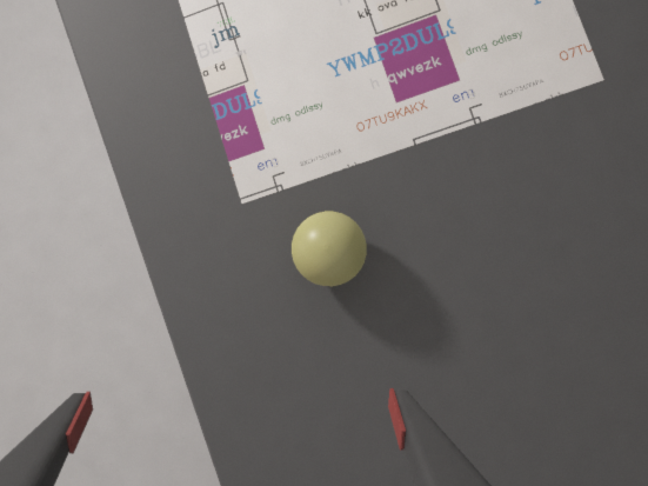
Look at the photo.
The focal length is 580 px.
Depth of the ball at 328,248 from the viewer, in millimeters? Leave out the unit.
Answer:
287
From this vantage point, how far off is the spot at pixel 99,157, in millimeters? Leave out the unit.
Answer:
1177
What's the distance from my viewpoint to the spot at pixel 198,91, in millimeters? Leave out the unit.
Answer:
339
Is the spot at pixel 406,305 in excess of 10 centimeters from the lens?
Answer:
yes
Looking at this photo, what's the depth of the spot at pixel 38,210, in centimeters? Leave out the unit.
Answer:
118.1
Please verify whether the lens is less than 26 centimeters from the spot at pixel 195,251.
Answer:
no
